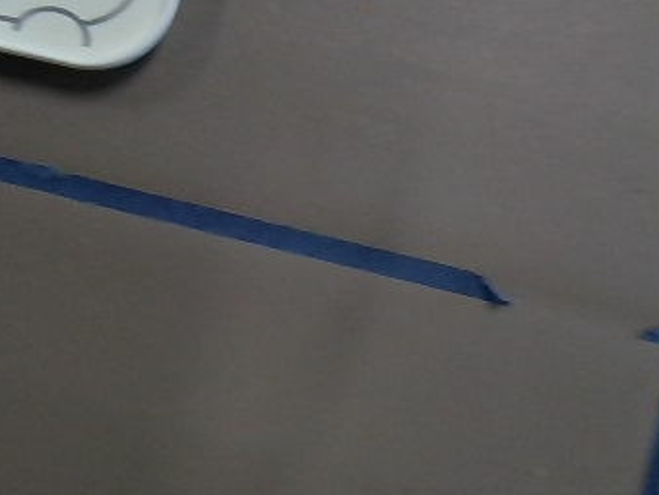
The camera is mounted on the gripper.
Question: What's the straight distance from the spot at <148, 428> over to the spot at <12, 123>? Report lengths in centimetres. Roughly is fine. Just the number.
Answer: 13

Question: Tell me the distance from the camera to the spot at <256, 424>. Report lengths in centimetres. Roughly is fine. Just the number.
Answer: 35

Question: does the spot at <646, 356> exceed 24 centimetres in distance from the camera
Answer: Yep.

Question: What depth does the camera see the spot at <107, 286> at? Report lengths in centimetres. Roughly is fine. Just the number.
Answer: 35

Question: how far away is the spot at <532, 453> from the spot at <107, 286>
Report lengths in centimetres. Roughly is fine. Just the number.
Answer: 18

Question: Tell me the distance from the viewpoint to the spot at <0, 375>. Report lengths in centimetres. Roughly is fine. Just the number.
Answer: 34

